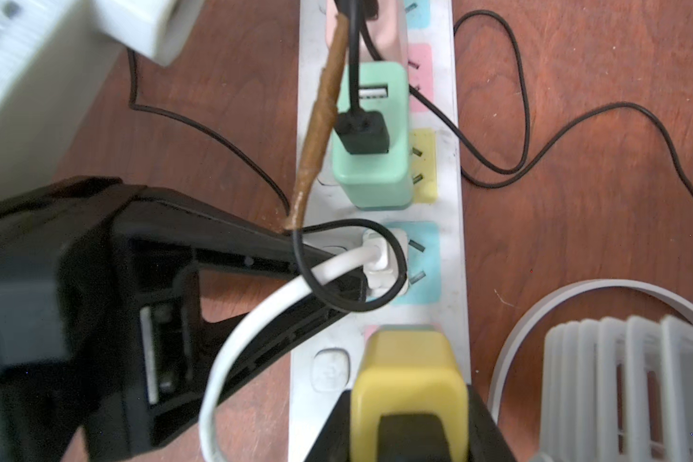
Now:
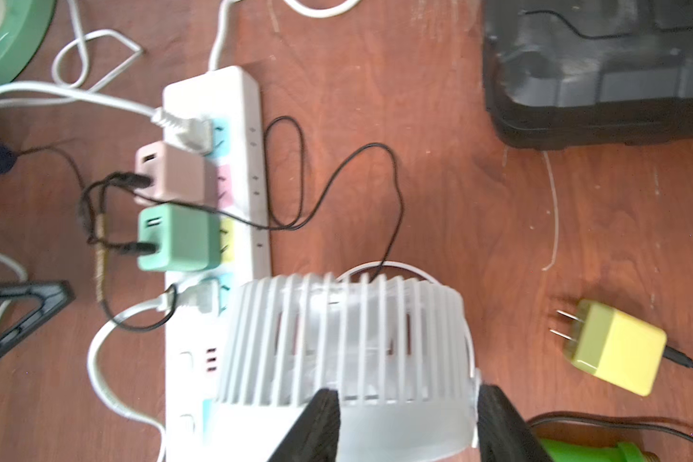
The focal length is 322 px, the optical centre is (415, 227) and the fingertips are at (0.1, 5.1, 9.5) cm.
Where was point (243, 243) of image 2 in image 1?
[449, 184]
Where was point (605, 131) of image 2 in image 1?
out of view
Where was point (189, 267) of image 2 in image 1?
[397, 195]
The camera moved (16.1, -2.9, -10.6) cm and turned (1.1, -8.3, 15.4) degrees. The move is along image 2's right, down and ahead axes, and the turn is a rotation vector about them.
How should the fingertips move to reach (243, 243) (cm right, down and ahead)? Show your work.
In image 1: (449, 184)
Lens distortion: small
Without the rotation = (449, 184) rotated by (-1.1, 8.3, -15.4) degrees = (484, 175)
Parallax in x = 484 - 243 = 241 px
Pixels from centre = 484 - 415 = 69 px
Depth = (focal length × move right - pixels from centre × move ahead) / parallax = (322 × 16.1 - 69 × (-10.6)) / 241 = (5184.2 - (-731.4)) / 241 = 5915.6 / 241 = 24.5 cm
Right of the camera = (x - centre x) × depth / focal length = (243 - 415) × 24.5 / 322 = -13.1 cm
Down from the camera = (y - centre y) × depth / focal length = (243 - 227) × 24.5 / 322 = 1.2 cm
Offset = (right, down, depth) - fingertips = (-13.1, 1.2, 24.5) - (0.1, 5.1, 9.5) = (-13.2, -3.9, 15.0) cm
Between the fingers? no
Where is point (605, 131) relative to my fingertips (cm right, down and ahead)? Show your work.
In image 1: out of view, so can't triangulate
Depth ≈ 19.7 cm
Right of the camera ≈ 11.7 cm
Down from the camera ≈ -5.5 cm
Offset = (right, down, depth) - fingertips = (11.7, -5.5, 19.7) - (0.1, 5.1, 9.5) = (11.6, -10.6, 10.2) cm
Between the fingers? no
